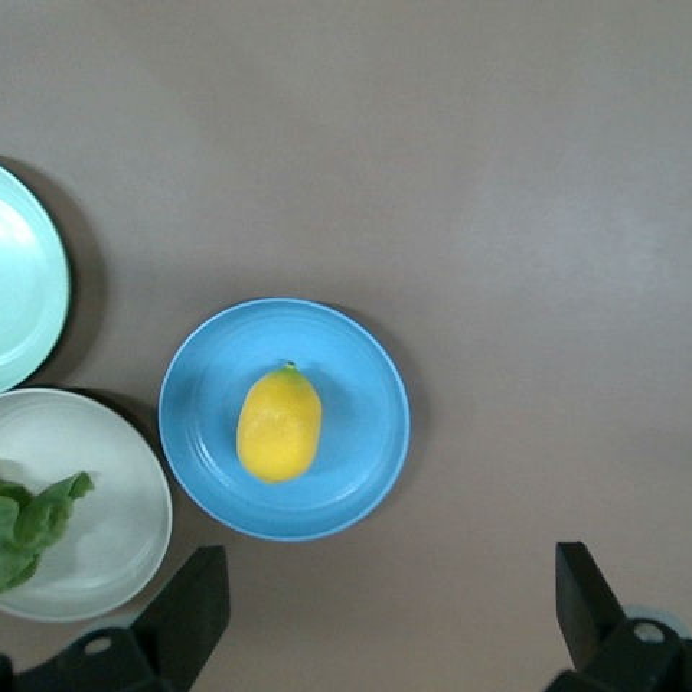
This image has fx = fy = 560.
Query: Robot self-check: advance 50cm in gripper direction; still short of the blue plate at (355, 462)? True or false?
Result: false
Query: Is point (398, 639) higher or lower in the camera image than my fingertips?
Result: lower
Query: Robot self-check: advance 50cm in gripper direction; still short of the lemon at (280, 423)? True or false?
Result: false
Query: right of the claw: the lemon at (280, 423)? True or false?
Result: false
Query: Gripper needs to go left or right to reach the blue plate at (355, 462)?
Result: left
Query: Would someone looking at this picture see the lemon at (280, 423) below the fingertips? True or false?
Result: false
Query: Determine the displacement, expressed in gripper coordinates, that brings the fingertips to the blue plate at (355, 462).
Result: left by 4.8cm, down by 6.8cm, forward by 29.2cm
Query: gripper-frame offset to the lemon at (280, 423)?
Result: left by 9.4cm, down by 2.1cm, forward by 23.5cm
